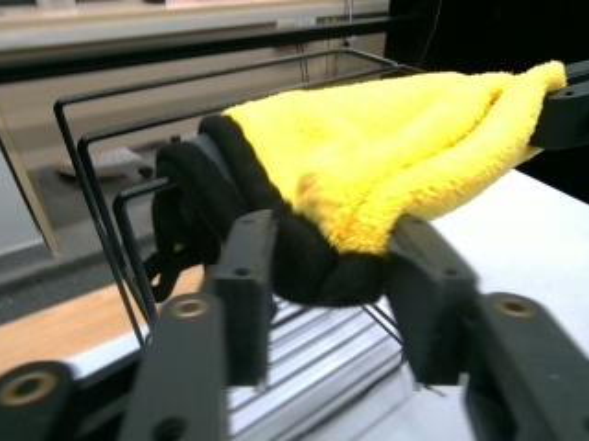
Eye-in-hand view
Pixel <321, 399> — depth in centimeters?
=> approximately 35.1 cm
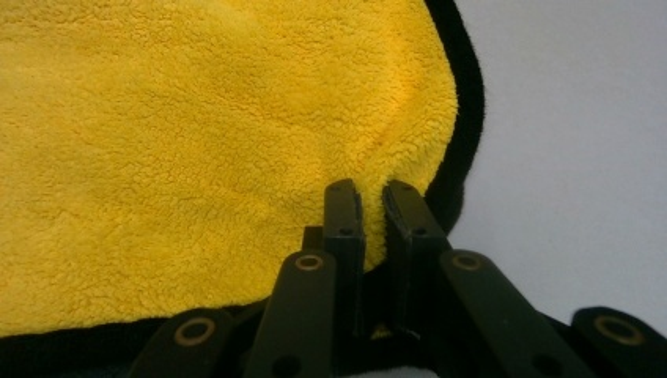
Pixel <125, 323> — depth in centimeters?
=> approximately 8.1 cm
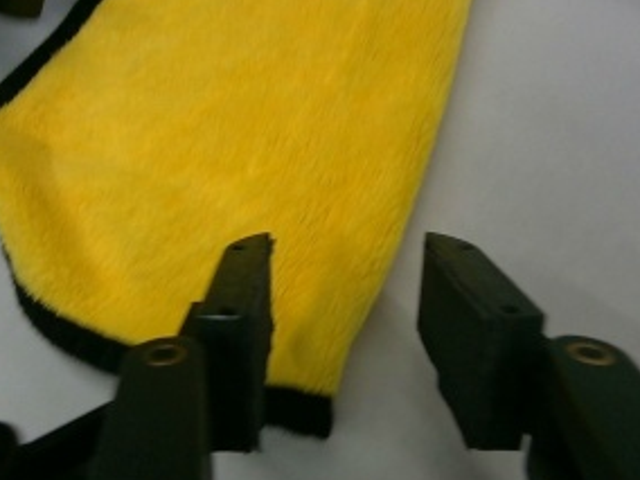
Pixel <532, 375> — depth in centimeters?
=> approximately 7.3 cm
